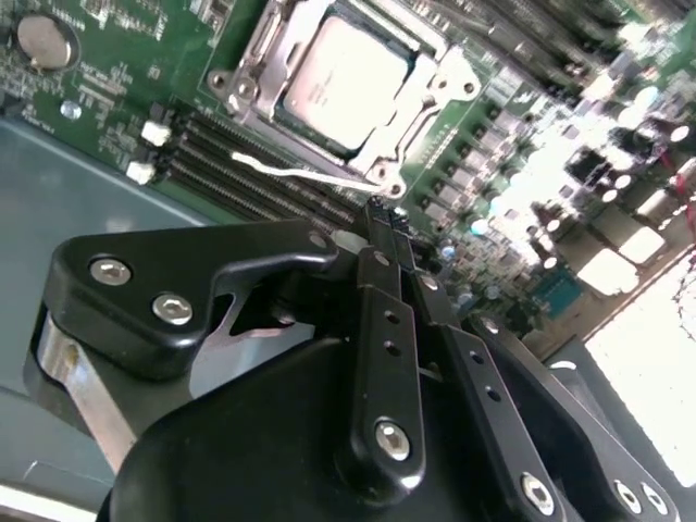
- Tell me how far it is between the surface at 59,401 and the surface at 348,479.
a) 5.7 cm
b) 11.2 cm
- a)
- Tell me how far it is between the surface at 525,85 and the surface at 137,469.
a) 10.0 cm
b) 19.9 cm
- b)
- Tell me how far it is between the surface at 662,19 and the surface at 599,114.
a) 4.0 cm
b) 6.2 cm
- a)
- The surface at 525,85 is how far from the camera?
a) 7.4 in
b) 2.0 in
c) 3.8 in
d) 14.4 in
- a)
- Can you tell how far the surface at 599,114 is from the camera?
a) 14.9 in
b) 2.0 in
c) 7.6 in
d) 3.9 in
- c)
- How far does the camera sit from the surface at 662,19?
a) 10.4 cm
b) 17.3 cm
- b)
